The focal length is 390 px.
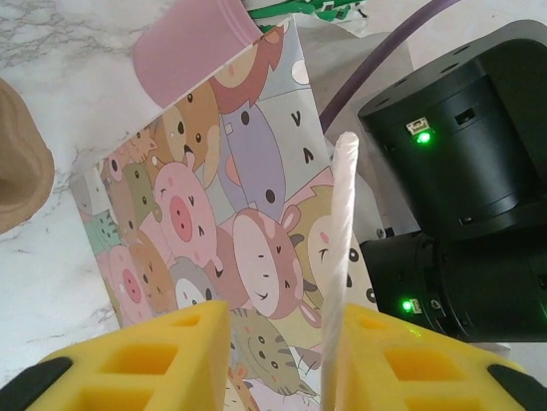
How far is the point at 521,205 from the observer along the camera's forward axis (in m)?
0.131

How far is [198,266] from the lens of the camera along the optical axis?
9.07 inches

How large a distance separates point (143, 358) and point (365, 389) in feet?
0.130

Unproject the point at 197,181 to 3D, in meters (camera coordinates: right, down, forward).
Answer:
(-0.041, -0.013, 0.211)

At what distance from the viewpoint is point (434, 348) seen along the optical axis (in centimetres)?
6.9

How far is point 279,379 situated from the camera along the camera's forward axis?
214 millimetres

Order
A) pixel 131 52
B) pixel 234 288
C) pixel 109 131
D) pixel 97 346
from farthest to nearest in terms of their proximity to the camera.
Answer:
1. pixel 131 52
2. pixel 109 131
3. pixel 234 288
4. pixel 97 346

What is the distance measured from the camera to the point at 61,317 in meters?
0.308

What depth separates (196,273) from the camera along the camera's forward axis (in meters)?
0.234

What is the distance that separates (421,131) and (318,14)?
202mm

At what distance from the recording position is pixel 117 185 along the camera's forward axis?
0.277m

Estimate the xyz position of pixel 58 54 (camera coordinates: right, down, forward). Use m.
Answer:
(-0.196, -0.138, 0.352)

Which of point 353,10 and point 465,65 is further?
point 353,10

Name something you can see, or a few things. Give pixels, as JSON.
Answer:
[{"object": "white bag handle", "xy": [339, 261]}]

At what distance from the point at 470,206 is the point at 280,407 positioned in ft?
0.522

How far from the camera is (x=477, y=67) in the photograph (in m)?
0.121

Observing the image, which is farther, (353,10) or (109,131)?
(109,131)

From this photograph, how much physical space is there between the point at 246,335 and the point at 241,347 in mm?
13
